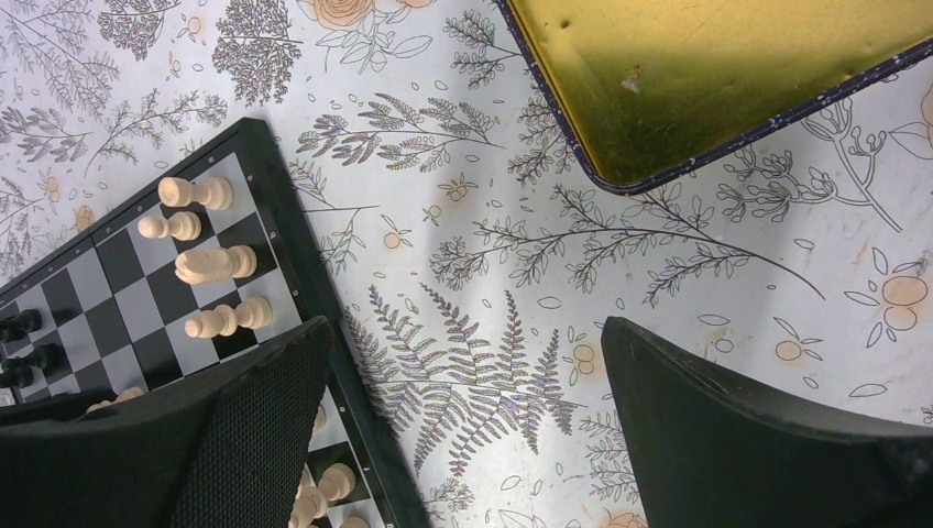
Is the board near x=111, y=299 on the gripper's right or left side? left
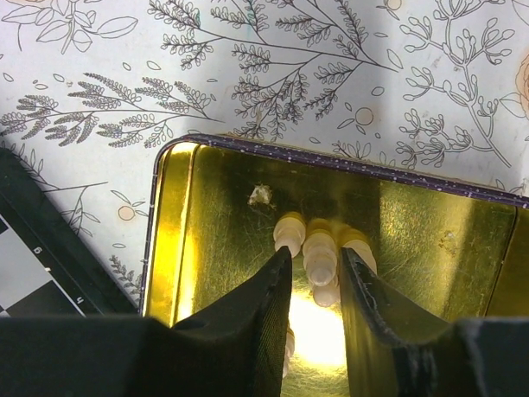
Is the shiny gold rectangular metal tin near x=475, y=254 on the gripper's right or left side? right
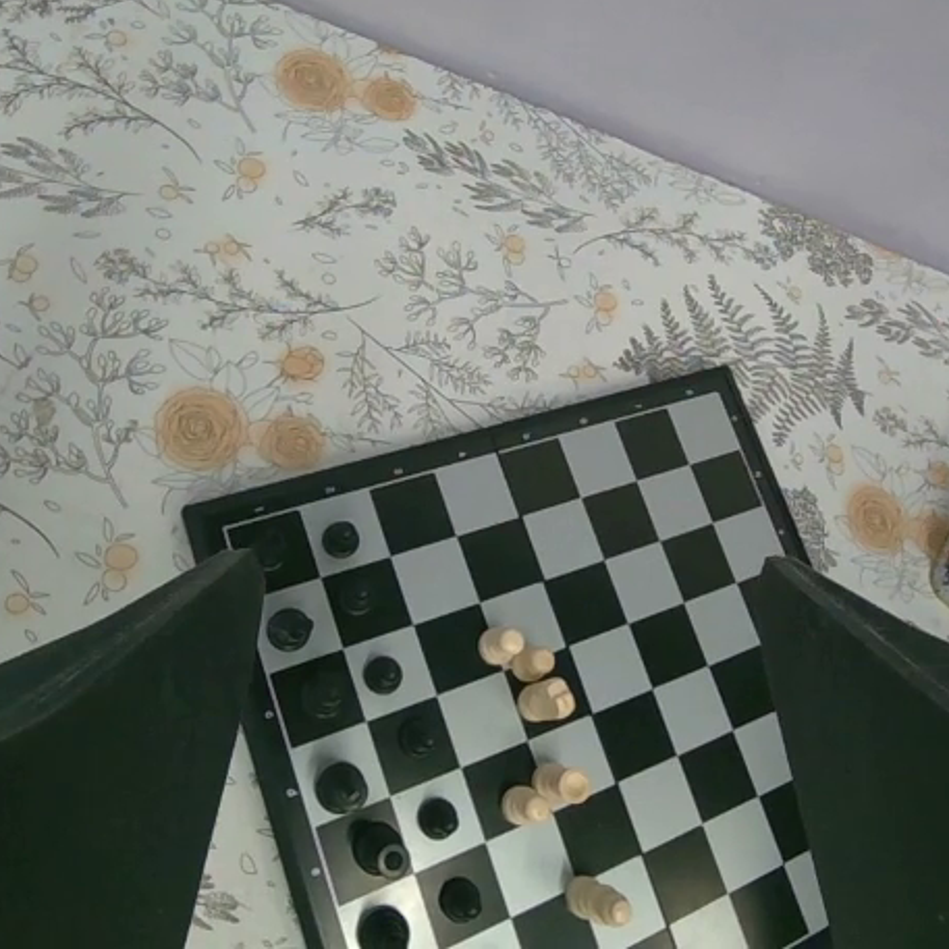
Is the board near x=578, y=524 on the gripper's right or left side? right
